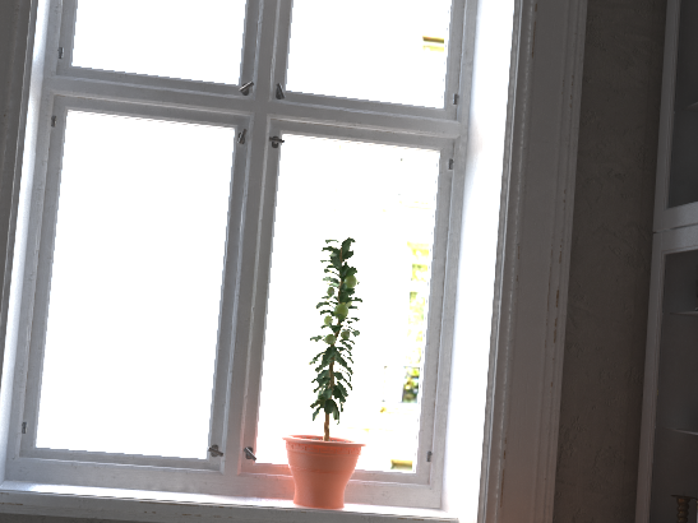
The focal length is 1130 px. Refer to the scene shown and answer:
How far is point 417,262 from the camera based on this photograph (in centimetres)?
733

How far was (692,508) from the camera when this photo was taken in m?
2.96

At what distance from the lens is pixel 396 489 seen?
3543mm

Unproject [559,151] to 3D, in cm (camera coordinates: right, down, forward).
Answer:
(60, -32, 330)

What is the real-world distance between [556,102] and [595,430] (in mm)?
952

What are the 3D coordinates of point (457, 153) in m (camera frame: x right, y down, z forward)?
(0.35, -0.34, 3.66)

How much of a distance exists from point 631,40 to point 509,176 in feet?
1.86

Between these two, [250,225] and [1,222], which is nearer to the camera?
[1,222]

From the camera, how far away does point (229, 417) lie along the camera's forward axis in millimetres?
3453

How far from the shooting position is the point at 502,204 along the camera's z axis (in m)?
3.28

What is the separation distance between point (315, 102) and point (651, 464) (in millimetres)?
1487

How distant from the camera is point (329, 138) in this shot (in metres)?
3.61

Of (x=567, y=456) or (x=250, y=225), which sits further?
(x=250, y=225)

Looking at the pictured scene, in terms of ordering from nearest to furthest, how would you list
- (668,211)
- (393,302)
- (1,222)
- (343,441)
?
(1,222) < (668,211) < (343,441) < (393,302)

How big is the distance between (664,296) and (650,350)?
16 cm

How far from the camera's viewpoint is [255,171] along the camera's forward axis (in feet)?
11.6

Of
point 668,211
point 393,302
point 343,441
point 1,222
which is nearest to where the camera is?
point 1,222

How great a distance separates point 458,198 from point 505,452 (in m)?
0.87

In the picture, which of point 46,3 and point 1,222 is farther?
point 46,3

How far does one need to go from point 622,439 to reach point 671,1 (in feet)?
4.17

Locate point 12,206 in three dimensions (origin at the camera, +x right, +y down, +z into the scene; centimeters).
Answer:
(-91, -15, 300)

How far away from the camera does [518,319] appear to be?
10.6 ft

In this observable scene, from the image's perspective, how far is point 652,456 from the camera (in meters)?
3.19
